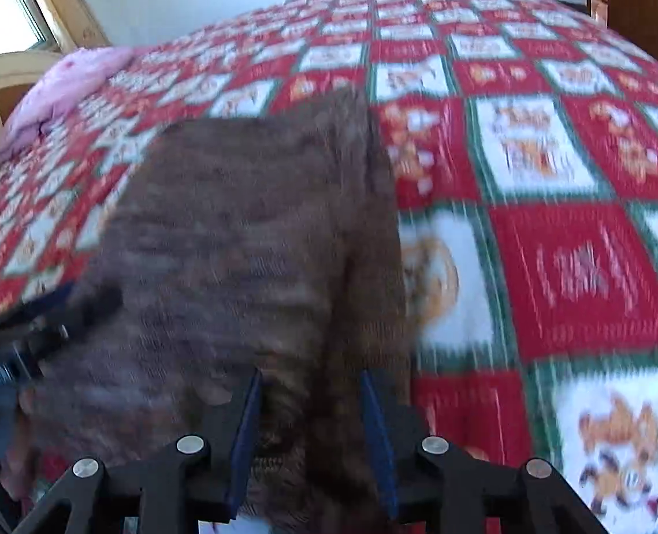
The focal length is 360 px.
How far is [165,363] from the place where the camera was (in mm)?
132

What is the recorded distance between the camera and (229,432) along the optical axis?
0.256ft

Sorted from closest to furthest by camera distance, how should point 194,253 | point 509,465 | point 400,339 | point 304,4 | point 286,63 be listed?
point 509,465, point 400,339, point 194,253, point 286,63, point 304,4

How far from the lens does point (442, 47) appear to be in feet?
1.168

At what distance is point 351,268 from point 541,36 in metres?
0.472

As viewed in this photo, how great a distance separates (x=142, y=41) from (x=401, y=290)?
2.544 metres

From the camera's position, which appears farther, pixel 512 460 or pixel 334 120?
pixel 334 120

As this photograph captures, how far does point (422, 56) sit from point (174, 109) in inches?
13.98

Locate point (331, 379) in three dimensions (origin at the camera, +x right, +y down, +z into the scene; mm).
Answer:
(1, 43, 132)

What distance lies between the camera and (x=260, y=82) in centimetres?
38.5

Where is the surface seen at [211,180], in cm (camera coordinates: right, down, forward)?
(-7.1, -5.3, 20.2)

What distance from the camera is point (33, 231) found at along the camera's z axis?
0.355 metres

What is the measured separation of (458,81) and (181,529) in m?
0.368

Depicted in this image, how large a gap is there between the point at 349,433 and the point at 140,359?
94mm

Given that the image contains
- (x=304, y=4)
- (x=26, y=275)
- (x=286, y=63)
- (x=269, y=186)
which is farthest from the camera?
(x=304, y=4)

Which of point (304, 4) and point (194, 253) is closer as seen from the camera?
point (194, 253)

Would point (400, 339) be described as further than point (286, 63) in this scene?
No

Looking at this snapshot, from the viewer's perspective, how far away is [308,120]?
0.233 metres

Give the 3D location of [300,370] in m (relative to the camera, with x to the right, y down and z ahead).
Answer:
(-0.010, 0.036, 0.120)

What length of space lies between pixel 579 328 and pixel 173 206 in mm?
223

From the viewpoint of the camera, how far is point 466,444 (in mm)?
116

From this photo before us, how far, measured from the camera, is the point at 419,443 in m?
0.073

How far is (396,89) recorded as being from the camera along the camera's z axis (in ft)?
0.992
